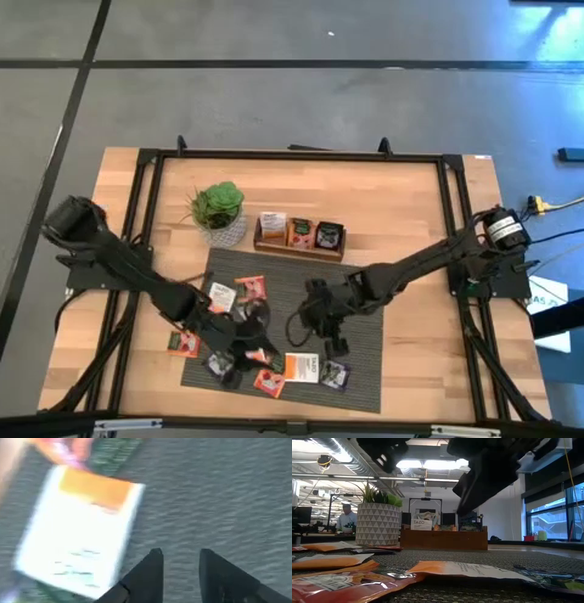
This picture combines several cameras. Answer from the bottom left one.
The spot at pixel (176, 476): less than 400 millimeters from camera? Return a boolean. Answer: true
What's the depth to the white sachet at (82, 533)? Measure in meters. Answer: 0.175 meters
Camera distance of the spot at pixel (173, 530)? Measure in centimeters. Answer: 16.9 centimeters
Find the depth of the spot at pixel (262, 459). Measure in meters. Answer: 0.173 meters
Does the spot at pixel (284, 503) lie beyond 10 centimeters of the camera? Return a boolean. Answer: true
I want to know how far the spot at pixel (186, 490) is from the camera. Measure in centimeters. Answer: 17.6 centimeters
